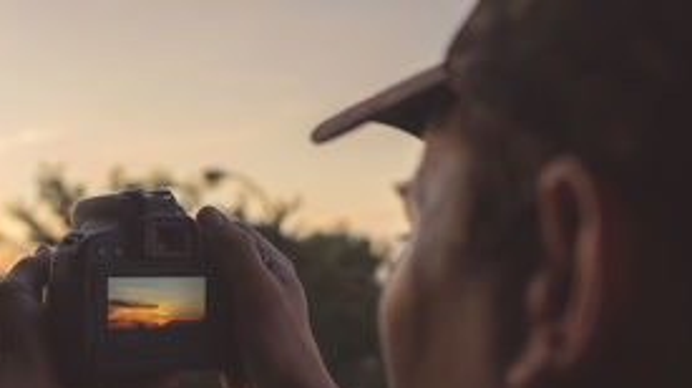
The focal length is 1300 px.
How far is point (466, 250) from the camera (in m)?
0.470
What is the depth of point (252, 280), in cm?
69.3
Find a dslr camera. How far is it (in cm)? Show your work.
Pixel: (134, 293)
Edge pixels: (132, 190), (134, 374)
Apparent span = √((134 − 132)² + (374 − 190)²) = 184 px
Actual span ≈ 10.0 cm
Distance = focal length × actual span ÷ apparent span = 1300 × 10.0 ÷ 184 = 70.7 cm
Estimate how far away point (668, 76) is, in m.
0.422
